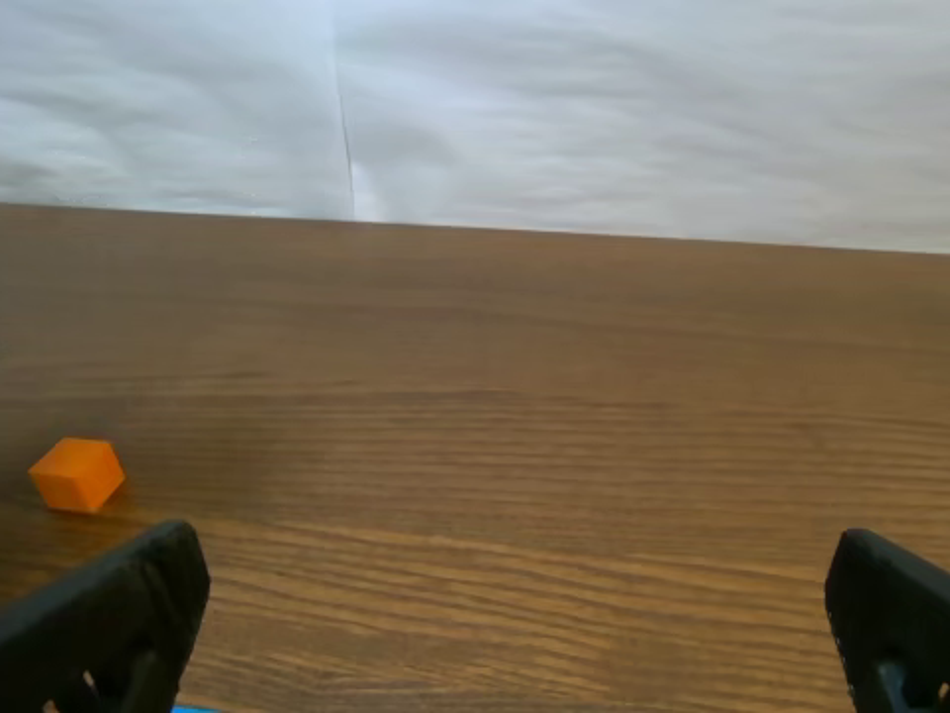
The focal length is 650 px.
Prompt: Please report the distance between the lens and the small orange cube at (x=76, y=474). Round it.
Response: Seen from the camera, the small orange cube at (x=76, y=474) lies at a depth of 32 centimeters.

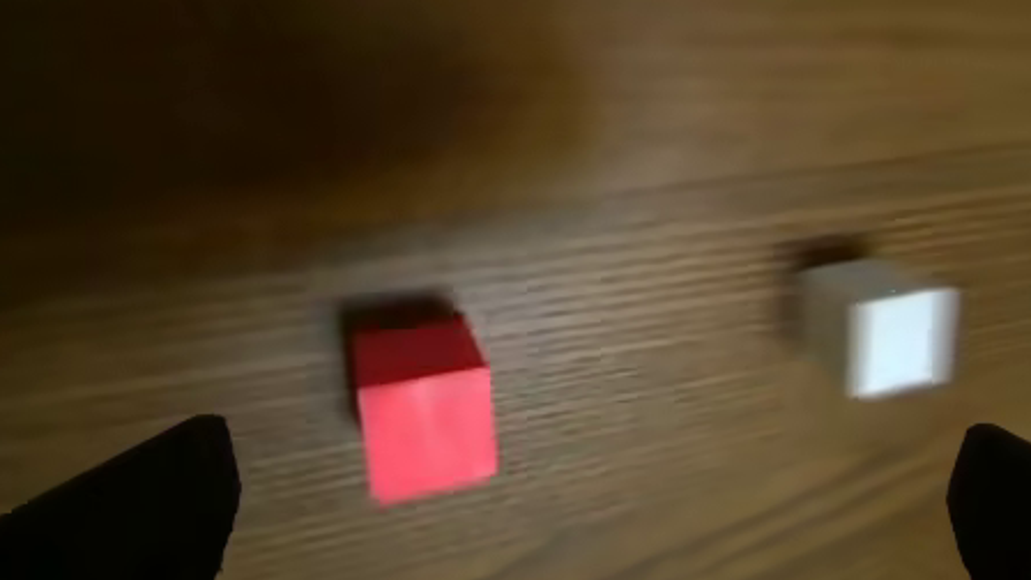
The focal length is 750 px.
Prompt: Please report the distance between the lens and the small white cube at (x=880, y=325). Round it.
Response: Seen from the camera, the small white cube at (x=880, y=325) lies at a depth of 18 centimeters.

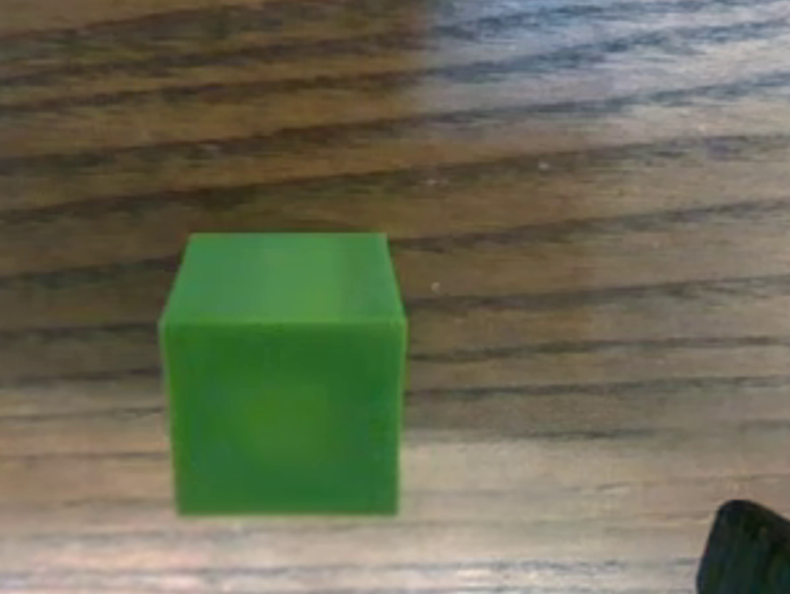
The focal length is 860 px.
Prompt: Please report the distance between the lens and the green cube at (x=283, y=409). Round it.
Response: Seen from the camera, the green cube at (x=283, y=409) lies at a depth of 9 centimeters.

